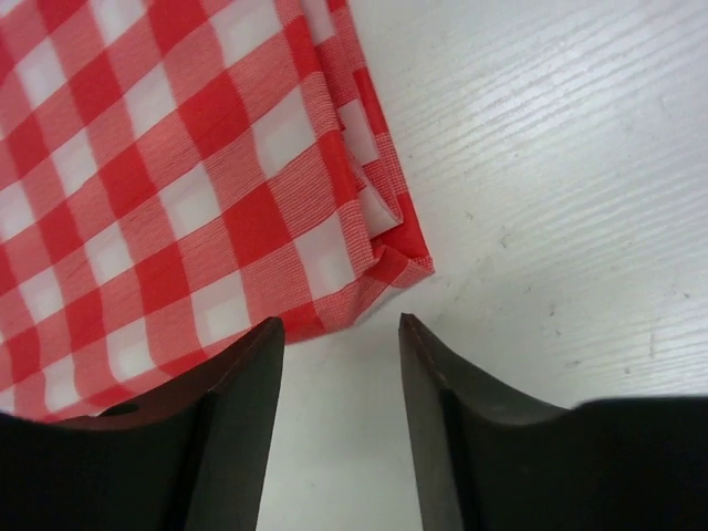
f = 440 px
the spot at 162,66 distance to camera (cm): 21
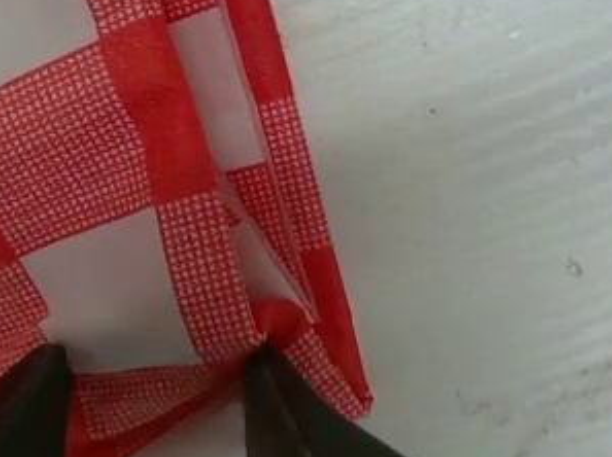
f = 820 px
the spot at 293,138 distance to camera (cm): 15
